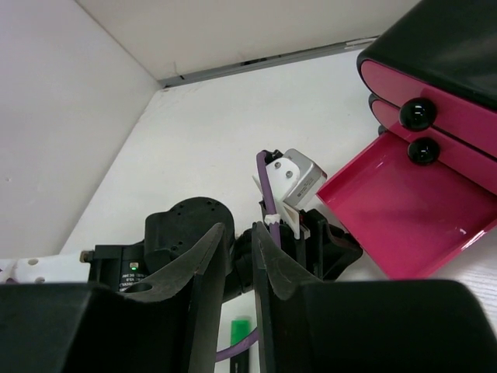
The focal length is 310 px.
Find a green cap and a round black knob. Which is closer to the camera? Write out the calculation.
Green cap: at (241, 326), depth ~ 40.9 cm
Round black knob: at (418, 112), depth ~ 25.6 cm
Comparison: 25.6 < 40.9
Answer: round black knob
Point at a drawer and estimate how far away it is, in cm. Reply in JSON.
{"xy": [467, 120], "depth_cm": 23.5}
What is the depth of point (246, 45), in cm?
72.7
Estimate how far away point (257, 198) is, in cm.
52.1
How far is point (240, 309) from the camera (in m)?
0.434
